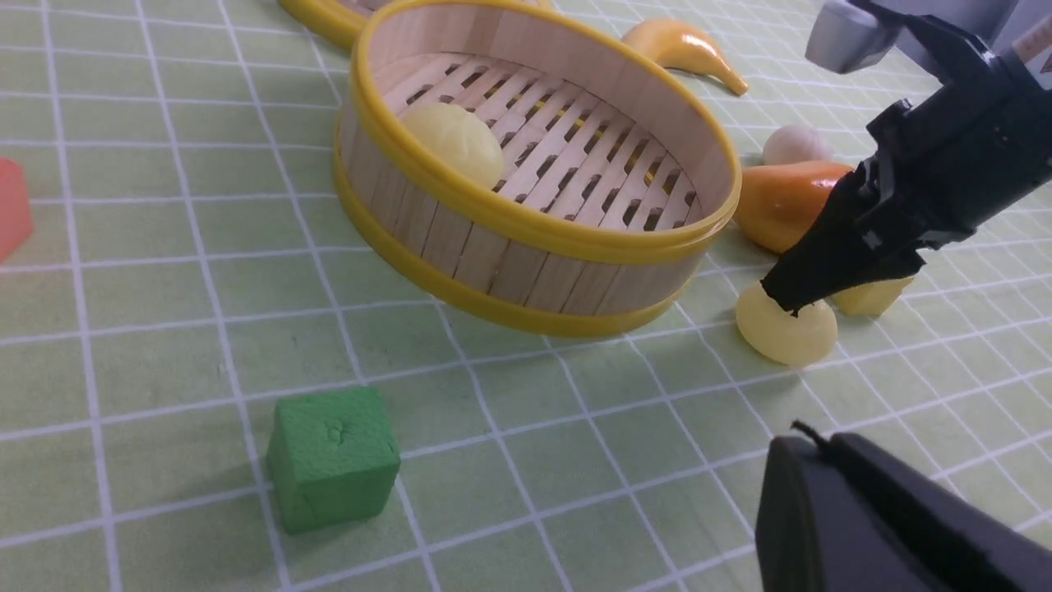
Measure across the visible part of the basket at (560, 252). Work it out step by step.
Actual span ≈ 18.8 cm
Edges: (349, 88), (704, 250)
Span in the image = √((704 - 349)² + (250 - 88)²) = 390 px
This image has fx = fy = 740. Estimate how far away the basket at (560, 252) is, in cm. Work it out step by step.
Depth = focal length × actual span / span in the image = 740 × 18.8 / 390 = 35.7 cm
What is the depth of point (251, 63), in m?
0.43
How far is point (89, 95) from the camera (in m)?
0.37
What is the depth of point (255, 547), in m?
0.25
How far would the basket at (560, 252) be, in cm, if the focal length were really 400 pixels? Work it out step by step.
Depth = focal length × actual span / span in the image = 400 × 18.8 / 390 = 19.3 cm
